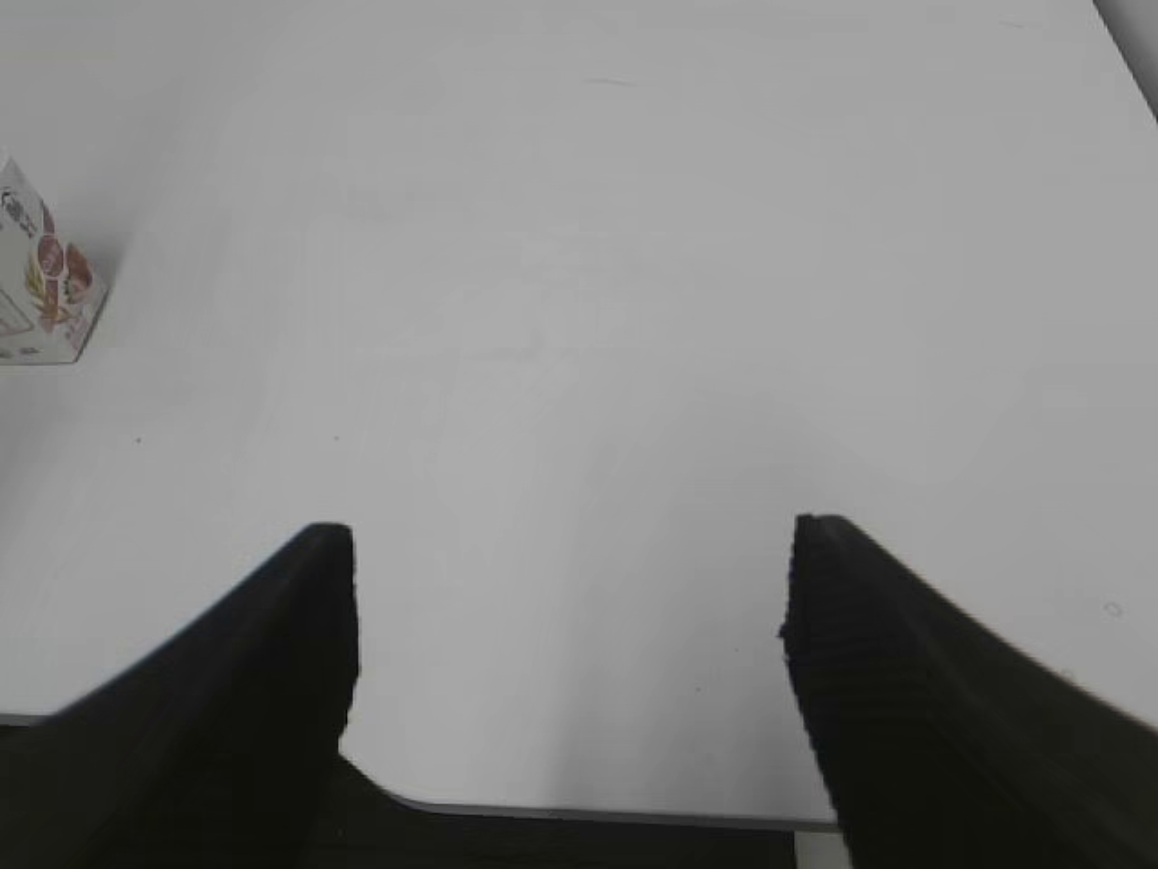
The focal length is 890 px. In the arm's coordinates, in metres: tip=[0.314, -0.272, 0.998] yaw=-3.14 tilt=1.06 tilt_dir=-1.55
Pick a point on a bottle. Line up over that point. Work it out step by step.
Bottle: pixel (40, 290)
Where the gripper would land: (594, 864)
Gap right in the image: about -0.238 m
Gap up in the image: about 0.226 m
Image right, in the arm's axes = (cos(yaw), sin(yaw)) = (cos(-3.14), sin(-3.14)) = (-1.000, -0.002)
Image up, in the arm's axes = (-sin(yaw), cos(yaw)) = (0.002, -1.000)
Move = gap right * image right + gap up * image up = -0.238 * (-1.000, -0.002) + 0.226 * (0.002, -1.000) = (0.238, -0.226) m
Goal = tip + move = (0.314, -0.272) + (0.238, -0.226) = (0.552, -0.498) m
Length of the move = sqrt(0.238^2 + (-0.226)^2) = 0.328 m
Lined up before the move (within 0.02 m)? 0.328 >= 0.02, so no
